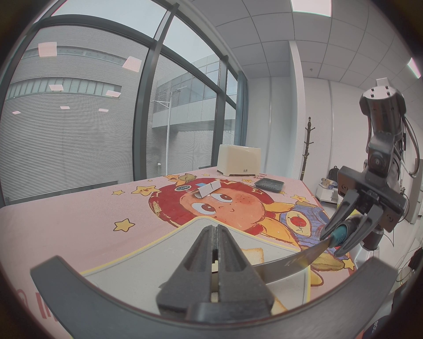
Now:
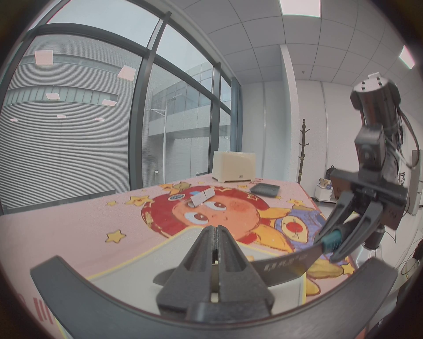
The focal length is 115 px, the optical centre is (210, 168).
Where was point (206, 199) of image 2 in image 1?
[213, 191]
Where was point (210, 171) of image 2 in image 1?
[214, 165]
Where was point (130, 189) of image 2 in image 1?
[134, 179]
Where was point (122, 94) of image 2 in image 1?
[126, 85]
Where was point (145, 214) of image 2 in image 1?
[152, 204]
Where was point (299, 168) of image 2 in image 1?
[302, 167]
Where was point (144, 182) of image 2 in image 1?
[147, 174]
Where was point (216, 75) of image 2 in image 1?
[223, 68]
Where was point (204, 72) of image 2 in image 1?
[210, 64]
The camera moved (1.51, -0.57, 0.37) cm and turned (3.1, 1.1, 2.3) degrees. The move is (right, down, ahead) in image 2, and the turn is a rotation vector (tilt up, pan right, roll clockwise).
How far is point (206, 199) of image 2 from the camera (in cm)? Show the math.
Same point in image 1: (213, 191)
Lens distortion: small
Corrected for the turn = (213, 191) rotated by (-3.1, -1.1, -2.3) degrees = (212, 197)
Shift in x = 212 − 206 = 6 px, too small to triangulate
Depth ≈ 34.4 cm
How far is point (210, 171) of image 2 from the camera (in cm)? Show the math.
Same point in image 1: (214, 165)
Lens distortion: small
Corrected for the turn = (214, 165) rotated by (-3.1, -1.1, -2.3) degrees = (212, 171)
Shift in x = 212 − 210 = 2 px, too small to triangulate
Depth ≈ 209.4 cm
